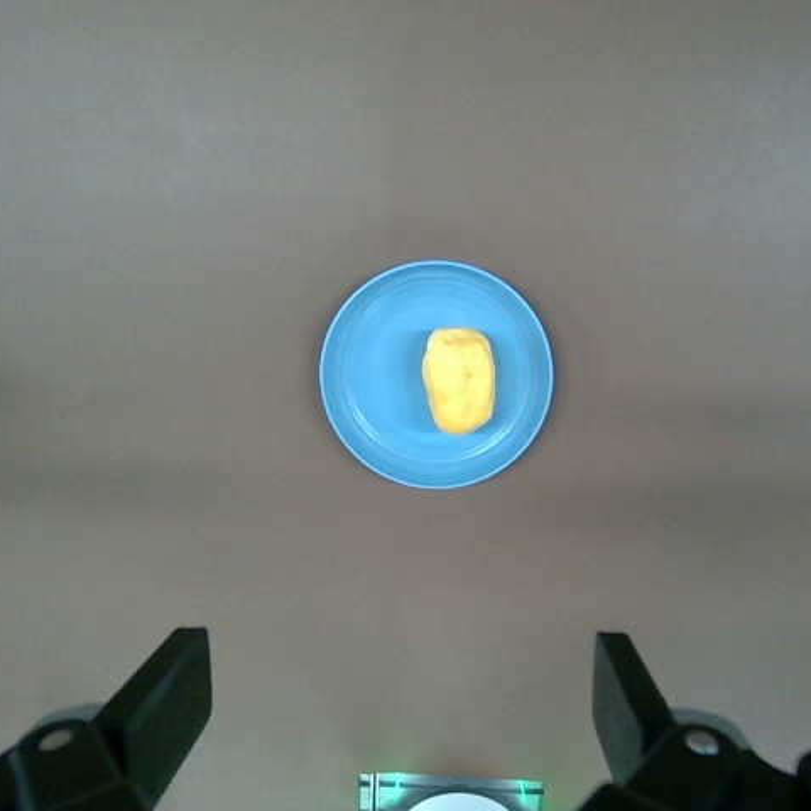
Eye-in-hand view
Looking down from my wrist, is the plate at (374, 396) off to my left? Return a boolean. True
Where's the potato relative to the claw, left or right? right
